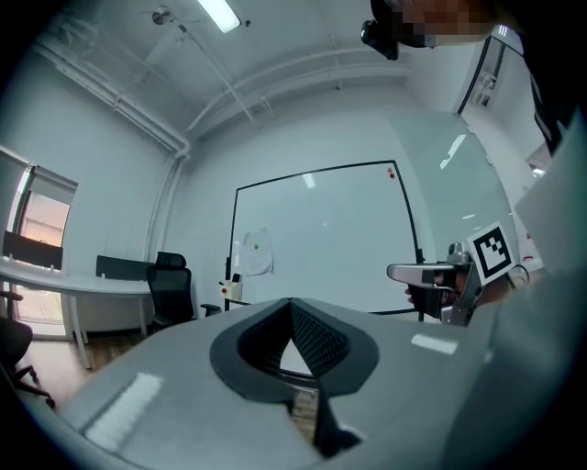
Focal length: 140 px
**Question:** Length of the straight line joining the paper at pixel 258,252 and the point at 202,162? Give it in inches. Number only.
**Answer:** 89.4

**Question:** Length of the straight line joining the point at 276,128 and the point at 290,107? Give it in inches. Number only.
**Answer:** 19.5

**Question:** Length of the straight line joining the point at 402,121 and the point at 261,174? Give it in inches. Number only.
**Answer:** 69.5

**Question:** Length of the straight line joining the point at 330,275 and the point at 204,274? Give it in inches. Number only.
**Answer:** 57.5

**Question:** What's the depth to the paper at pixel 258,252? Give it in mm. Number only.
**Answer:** 899

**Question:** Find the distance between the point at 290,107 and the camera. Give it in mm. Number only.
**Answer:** 1680

